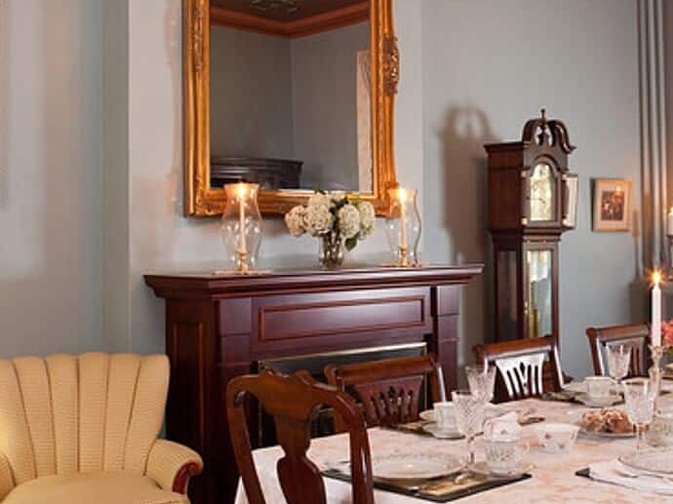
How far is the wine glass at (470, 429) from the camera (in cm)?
257.2
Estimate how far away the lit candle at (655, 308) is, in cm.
290.8
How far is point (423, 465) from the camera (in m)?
2.492
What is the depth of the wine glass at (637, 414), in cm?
255.7
